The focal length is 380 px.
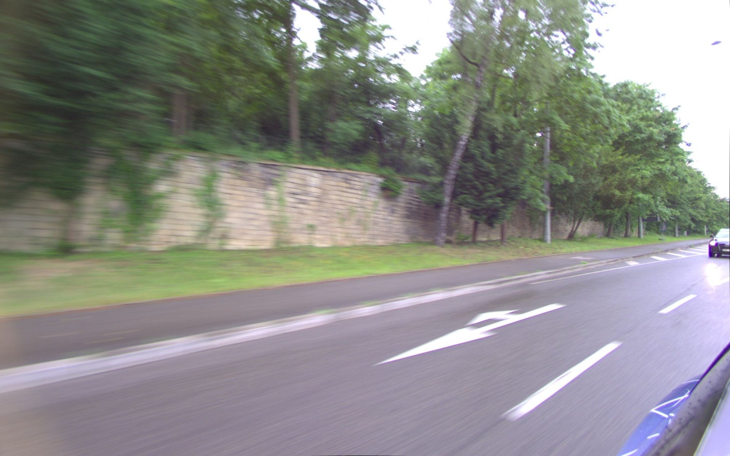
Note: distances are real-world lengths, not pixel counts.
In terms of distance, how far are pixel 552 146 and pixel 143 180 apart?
24.3 m

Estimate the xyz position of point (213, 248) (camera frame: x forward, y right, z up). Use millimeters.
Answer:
(12071, -4680, -759)

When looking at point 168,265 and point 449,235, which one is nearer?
point 168,265

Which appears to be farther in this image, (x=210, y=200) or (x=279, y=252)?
(x=279, y=252)

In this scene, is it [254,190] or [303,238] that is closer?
[254,190]

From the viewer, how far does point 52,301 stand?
6.14m

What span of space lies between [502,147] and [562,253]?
680 cm

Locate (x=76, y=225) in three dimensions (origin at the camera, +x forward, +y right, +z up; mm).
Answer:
(9818, -7367, -48)

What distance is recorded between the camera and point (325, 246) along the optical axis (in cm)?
1515

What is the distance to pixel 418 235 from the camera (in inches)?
754

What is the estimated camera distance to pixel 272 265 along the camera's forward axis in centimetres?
1048

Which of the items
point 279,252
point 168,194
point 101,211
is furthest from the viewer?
point 279,252

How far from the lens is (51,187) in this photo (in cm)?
836

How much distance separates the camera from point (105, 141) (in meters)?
10.3

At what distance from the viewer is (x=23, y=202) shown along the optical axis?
9104 mm

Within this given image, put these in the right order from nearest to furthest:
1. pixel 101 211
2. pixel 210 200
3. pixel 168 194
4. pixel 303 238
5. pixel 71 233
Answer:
pixel 71 233 → pixel 101 211 → pixel 168 194 → pixel 210 200 → pixel 303 238

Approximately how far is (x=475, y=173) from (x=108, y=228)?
15.2m

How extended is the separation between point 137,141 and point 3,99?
170 inches

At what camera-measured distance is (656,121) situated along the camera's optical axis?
112ft

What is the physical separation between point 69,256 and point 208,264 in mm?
2992

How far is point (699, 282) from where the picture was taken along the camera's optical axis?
1084cm

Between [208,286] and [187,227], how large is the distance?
4.60 m

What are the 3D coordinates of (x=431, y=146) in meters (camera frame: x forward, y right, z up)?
(16.82, 3.17, 3.30)
